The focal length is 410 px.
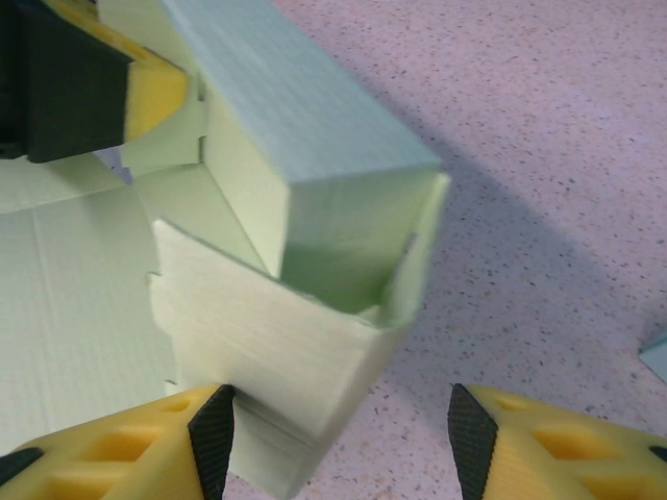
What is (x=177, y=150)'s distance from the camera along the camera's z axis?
8.22 inches

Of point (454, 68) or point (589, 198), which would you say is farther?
point (454, 68)

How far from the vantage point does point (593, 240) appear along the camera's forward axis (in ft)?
0.94

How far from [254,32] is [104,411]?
129mm

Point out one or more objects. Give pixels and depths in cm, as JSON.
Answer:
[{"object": "box", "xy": [302, 157], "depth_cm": 7.3}]

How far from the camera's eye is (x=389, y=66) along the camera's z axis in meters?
0.37

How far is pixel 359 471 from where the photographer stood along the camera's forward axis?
0.23 m

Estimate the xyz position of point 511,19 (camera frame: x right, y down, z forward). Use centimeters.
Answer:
(17.1, -22.9, 39.3)

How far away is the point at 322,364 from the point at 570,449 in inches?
1.80

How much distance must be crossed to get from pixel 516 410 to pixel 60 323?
15.8 cm

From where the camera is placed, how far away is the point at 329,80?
9.6 cm

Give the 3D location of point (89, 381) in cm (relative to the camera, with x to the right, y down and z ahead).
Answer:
(-8.6, 4.5, 14.2)

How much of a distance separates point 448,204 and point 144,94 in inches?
8.48

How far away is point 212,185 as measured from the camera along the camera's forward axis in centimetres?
21.3

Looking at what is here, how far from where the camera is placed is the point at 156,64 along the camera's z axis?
165 mm

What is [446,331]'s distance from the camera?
26.1cm

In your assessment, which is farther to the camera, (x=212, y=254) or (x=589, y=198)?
(x=589, y=198)

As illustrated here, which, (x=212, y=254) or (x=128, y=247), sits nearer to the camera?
(x=212, y=254)
